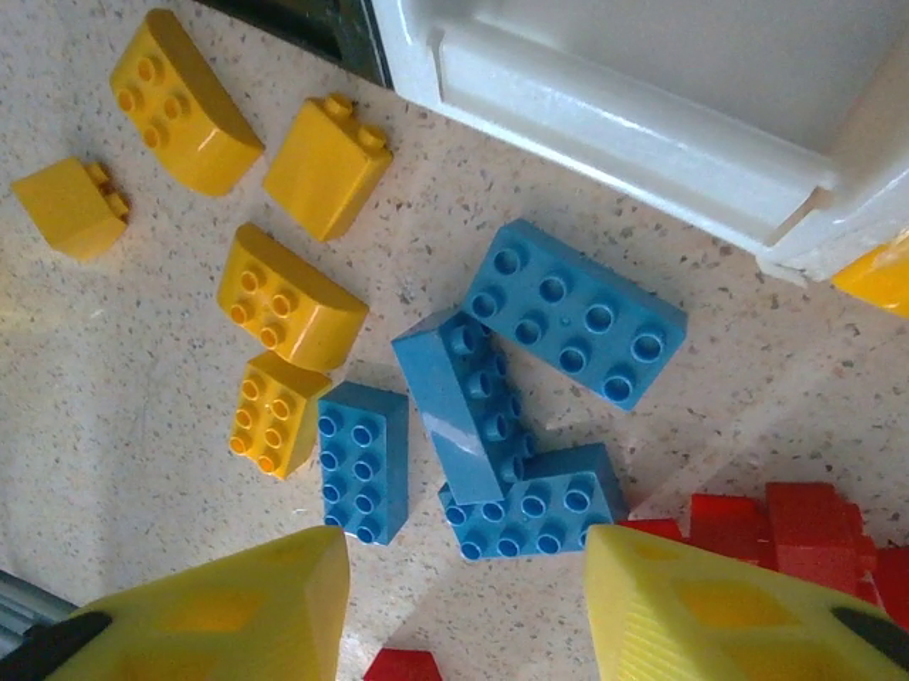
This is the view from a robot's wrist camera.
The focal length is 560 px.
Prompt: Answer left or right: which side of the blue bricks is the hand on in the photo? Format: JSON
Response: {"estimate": "left"}

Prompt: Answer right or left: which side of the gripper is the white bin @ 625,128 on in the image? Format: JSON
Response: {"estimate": "right"}

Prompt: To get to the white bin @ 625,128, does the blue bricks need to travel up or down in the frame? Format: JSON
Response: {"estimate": "up"}

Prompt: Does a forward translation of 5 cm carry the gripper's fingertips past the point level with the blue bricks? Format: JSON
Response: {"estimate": false}

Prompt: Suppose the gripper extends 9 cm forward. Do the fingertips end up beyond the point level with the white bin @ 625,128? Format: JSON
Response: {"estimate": true}

